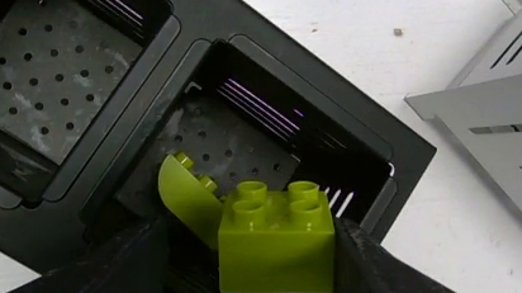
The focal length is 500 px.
The lime-green brick at (276, 236) lies roughly 15 millimetres from the fingertips.
The black bin at (53, 52) lies roughly 158 millimetres from the fingertips.
